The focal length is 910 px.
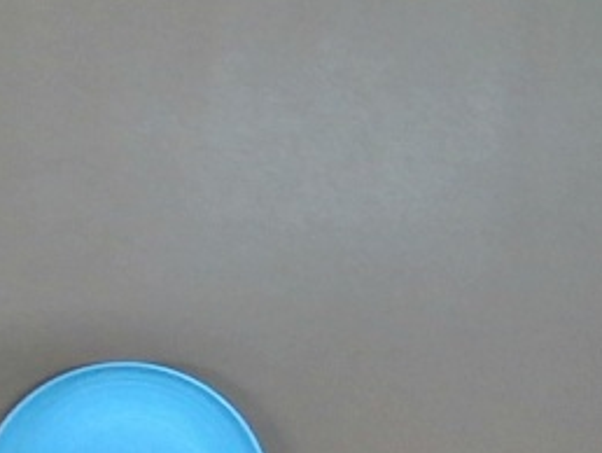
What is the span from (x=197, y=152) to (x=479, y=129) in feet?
0.63

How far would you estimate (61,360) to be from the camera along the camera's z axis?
59.8 cm

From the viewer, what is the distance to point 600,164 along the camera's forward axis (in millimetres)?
647

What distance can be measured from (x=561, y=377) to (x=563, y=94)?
0.19 metres

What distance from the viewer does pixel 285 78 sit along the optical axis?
619 millimetres

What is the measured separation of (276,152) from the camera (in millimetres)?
618

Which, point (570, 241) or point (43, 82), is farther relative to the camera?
point (570, 241)

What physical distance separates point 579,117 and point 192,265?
282 millimetres

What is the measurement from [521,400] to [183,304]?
0.25 meters

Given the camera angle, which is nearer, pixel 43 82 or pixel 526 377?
pixel 43 82

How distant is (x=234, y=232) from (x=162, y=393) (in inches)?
4.69

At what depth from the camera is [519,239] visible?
0.64 m

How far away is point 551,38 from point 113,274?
0.34 meters

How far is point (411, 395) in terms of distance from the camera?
2.062 feet

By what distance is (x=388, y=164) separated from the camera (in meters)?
0.63

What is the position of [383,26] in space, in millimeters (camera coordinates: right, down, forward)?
(53, -130, 628)

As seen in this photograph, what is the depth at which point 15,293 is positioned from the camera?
0.59 m

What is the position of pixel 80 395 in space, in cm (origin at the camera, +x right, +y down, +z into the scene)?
(-14.8, 11.3, 58.9)

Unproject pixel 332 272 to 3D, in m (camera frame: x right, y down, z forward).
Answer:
(0.021, 0.032, 0.622)

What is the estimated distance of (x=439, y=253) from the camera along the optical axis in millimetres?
632
